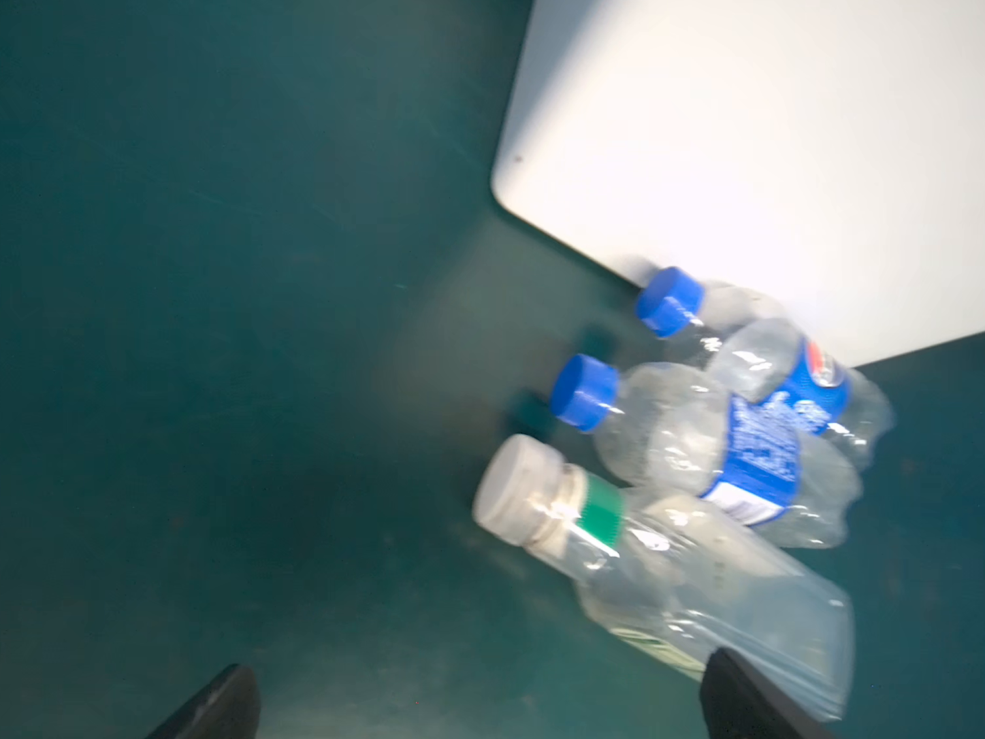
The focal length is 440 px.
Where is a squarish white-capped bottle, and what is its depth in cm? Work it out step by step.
Pixel: (684, 583)
Edges: (485, 474), (851, 671)
Span in pixels = √((851 - 485)² + (671 - 474)²) = 416 px
Actual span ≈ 17.1 cm
Distance from the camera = focal length × actual span / span in pixels = 440 × 17.1 / 416 = 18.1 cm
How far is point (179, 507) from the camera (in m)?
0.149
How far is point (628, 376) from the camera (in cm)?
20.5
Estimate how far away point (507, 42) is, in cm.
26.2
